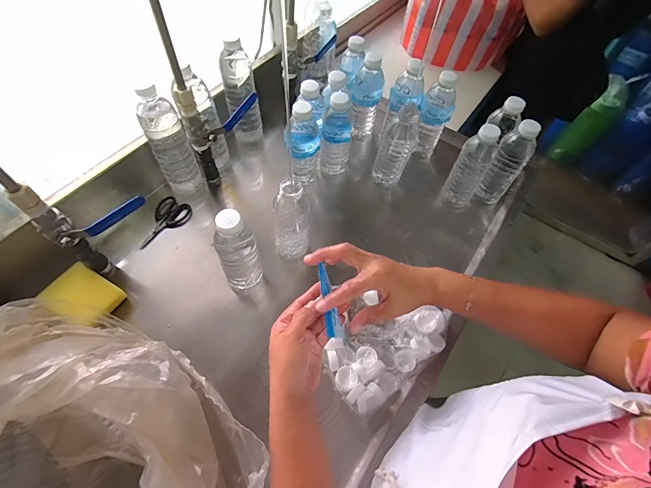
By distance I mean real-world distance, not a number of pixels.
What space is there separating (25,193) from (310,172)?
0.441 m

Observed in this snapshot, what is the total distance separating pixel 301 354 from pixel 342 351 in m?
0.140

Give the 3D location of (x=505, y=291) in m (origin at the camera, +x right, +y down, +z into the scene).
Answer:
(0.217, 0.057, 0.404)

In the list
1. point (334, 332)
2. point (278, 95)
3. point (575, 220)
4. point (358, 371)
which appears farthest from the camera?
point (575, 220)

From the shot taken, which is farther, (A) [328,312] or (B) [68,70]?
(B) [68,70]

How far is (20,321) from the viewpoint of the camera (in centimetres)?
42.6

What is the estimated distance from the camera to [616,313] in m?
0.376

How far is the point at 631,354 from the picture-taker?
31.1 centimetres

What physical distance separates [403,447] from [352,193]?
48.4cm

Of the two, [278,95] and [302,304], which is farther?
[278,95]

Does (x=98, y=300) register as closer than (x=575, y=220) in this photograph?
Yes

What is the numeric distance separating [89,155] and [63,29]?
192 millimetres

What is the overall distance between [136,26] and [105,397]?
565mm

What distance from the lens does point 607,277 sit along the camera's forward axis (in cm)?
168.7

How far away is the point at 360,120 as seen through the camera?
0.716 metres

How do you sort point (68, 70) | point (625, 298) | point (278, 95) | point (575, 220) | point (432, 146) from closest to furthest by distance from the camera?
point (68, 70) < point (432, 146) < point (278, 95) < point (625, 298) < point (575, 220)

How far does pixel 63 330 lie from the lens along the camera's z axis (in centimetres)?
44.6

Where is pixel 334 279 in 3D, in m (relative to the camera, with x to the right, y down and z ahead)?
(0.016, 0.061, 0.575)

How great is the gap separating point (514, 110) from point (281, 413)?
0.593m

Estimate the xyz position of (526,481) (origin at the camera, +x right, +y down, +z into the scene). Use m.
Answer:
(0.134, 0.157, 0.222)

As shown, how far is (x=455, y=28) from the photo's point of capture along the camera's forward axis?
88.5 cm

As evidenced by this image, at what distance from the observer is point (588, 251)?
1.703 meters

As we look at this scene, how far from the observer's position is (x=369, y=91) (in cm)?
67.4
